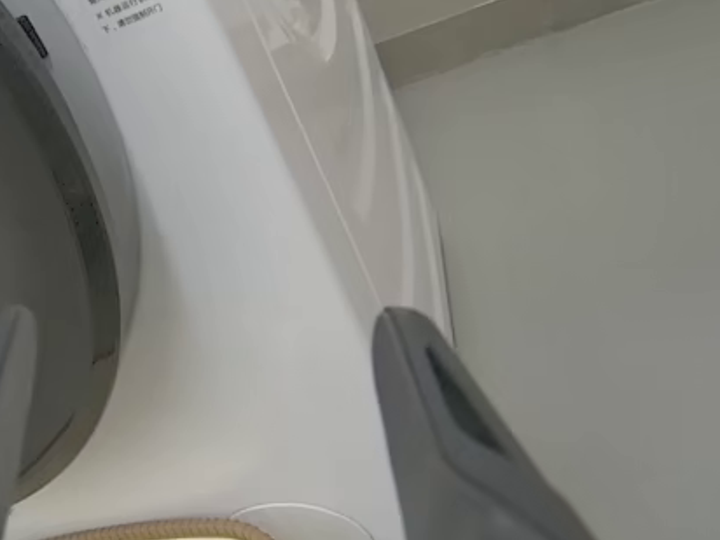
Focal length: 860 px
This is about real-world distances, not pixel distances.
How far is point (147,16) from point (677,341)?
~49.4 centimeters
Which is farther out, point (549,418) or point (250,446)?
Point (549,418)
Let me know the depth of point (37,166).
~32.2 centimeters
Which object, point (88,152) or point (535,235), has more distance to the camera?
Point (535,235)
Where along the depth axis is point (677,341), counting from the camera?
~68.7 centimeters
